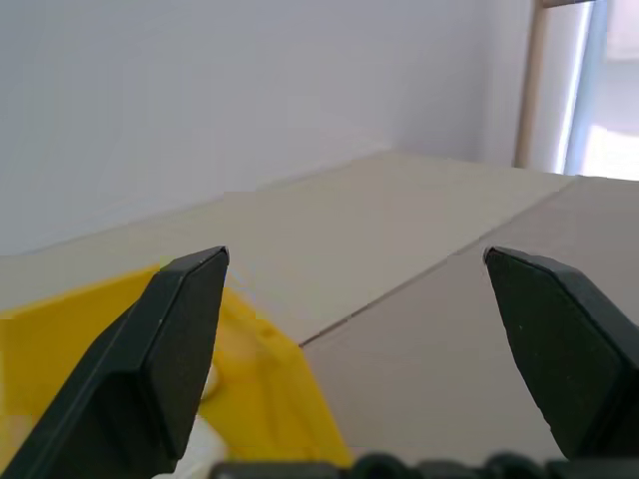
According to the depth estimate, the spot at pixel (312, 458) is 6 inches from the camera.
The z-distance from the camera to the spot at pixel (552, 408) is 3 inches.
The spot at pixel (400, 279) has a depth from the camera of 14 inches.
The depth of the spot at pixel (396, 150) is 35 inches.
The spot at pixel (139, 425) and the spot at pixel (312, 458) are 4 inches apart.
